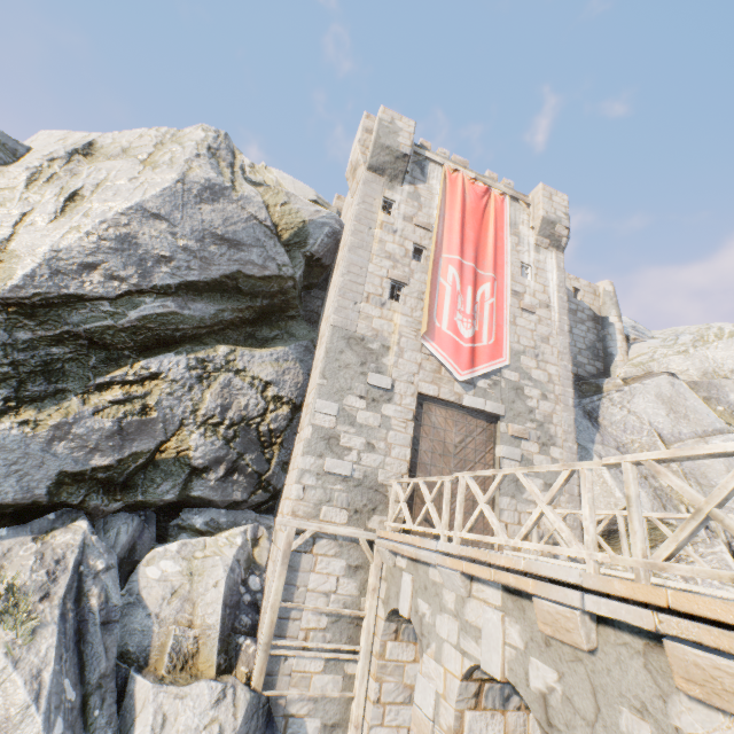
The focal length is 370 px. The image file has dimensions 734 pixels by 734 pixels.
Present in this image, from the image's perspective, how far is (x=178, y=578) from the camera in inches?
325

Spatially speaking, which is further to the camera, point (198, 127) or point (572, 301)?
point (572, 301)

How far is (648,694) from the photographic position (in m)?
3.26

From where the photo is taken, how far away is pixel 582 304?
19.7 metres

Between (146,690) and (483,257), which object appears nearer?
(146,690)

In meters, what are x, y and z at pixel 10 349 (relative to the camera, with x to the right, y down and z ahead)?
(-7.47, -0.37, 7.70)

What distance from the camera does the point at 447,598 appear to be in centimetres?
627

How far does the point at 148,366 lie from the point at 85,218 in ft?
12.9

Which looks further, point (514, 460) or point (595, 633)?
point (514, 460)

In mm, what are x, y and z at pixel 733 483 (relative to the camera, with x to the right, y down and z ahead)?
(2896, 920, 2900)

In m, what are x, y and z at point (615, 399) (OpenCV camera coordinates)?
(10.75, 1.42, 15.89)

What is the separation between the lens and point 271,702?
7.53 metres

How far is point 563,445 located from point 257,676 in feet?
34.9

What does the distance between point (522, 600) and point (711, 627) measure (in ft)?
7.82

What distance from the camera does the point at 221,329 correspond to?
11156mm

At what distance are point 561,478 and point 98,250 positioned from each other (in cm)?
1063

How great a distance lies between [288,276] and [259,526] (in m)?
7.81

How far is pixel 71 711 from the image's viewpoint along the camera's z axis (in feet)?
18.8

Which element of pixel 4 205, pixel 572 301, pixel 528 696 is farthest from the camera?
pixel 572 301

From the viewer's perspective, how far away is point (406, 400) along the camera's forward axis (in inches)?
427

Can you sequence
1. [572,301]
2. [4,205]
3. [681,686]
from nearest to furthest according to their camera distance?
1. [681,686]
2. [4,205]
3. [572,301]

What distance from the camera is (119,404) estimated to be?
8516 mm

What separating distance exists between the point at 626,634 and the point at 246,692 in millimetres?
6845
